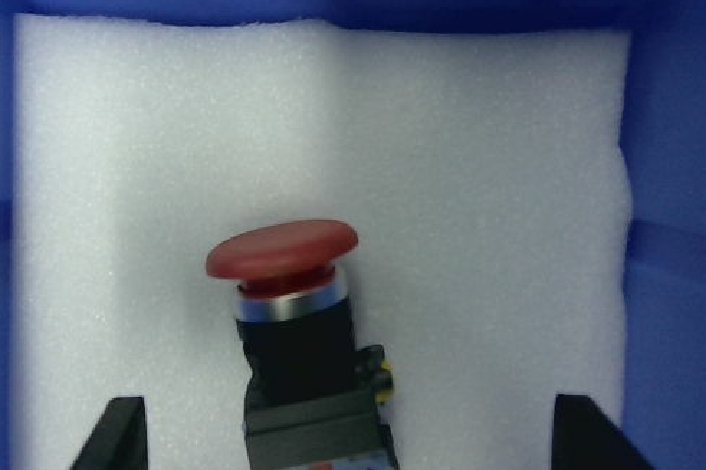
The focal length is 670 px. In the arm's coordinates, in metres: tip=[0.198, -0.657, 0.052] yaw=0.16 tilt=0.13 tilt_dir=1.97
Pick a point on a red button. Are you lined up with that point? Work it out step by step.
Red button: pixel (286, 257)
Where the gripper would land: (356, 409)
Offset right in the image ~ -0.015 m
Offset up in the image ~ 0.038 m
Image right, in the arm's axes = (cos(yaw), sin(yaw)) = (cos(0.16), sin(0.16)) = (0.987, 0.159)
Image up, in the arm's axes = (-sin(yaw), cos(yaw)) = (-0.159, 0.987)
Move = offset right * image right + offset up * image up = -0.015 * (0.987, 0.159) + 0.038 * (-0.159, 0.987) = (-0.021, 0.035) m
Goal = tip + move = (0.198, -0.657) + (-0.021, 0.035) = (0.177, -0.622) m
Distance to move = sqrt((-0.021)**2 + 0.035**2) = 0.041 m
Lined up (within 0.02 m)? 0.041 >= 0.02, so no
